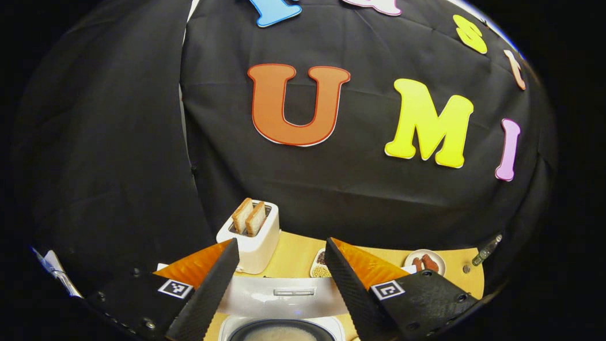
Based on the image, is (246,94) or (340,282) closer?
(340,282)

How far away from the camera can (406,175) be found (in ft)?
1.860

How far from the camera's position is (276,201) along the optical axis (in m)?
0.676

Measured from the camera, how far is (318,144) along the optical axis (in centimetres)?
57.4

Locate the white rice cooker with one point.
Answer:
(280, 321)

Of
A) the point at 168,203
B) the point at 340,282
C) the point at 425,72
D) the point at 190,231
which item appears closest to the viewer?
the point at 340,282

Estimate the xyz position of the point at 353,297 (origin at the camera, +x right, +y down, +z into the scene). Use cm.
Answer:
(3.0, 8.0, 7.6)

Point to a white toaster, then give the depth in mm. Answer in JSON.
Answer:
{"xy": [254, 242], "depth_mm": 383}

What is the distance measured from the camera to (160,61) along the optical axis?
1.194 feet

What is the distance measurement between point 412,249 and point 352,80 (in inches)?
32.98

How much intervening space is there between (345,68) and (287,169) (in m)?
0.416

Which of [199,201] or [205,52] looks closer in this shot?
[205,52]

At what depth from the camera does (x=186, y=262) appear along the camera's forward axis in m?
0.090

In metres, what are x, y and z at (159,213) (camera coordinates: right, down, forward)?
(-0.554, 0.196, 0.536)

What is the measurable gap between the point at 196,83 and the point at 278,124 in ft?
1.156

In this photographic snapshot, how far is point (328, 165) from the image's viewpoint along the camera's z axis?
594 millimetres

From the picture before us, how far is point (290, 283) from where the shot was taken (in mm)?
118

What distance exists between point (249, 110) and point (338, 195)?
446 mm

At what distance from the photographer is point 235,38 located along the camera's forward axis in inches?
17.32
